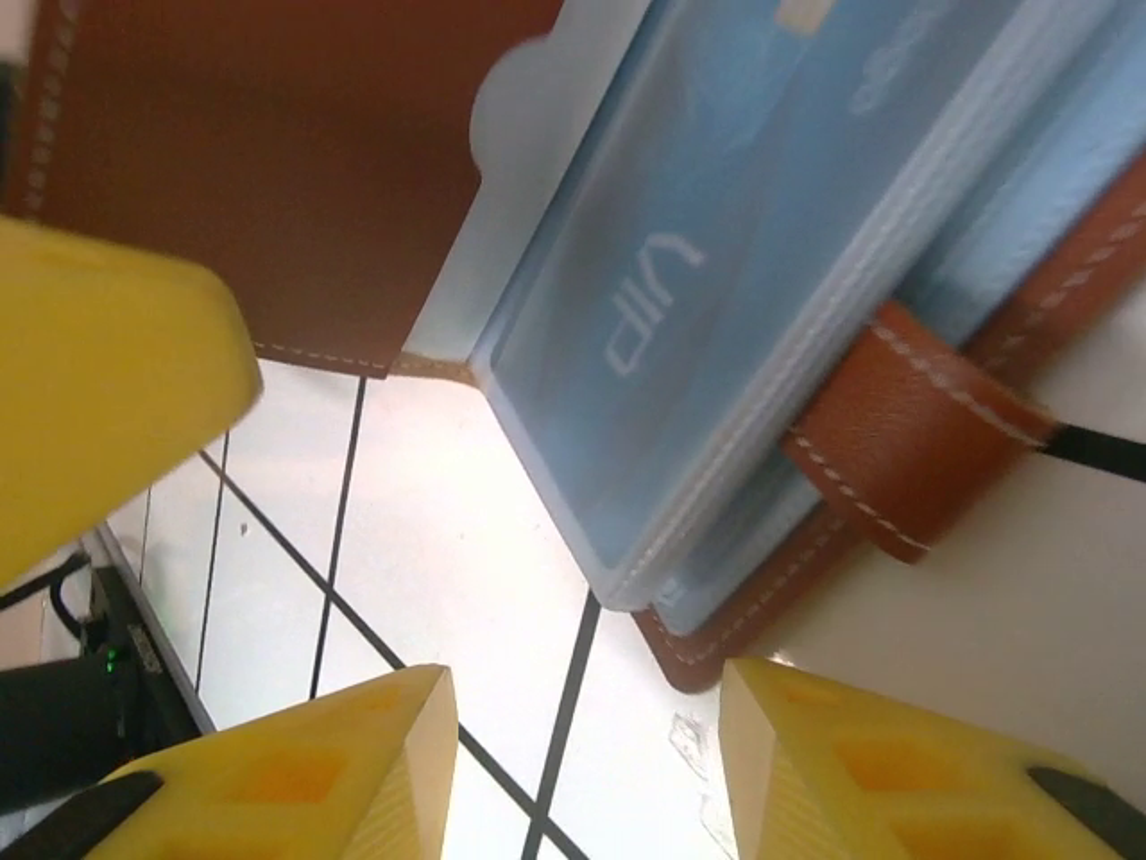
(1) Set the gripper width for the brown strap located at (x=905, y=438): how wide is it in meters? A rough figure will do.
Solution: about 0.02 m
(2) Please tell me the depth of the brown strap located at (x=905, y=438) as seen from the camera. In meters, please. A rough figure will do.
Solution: about 0.08 m
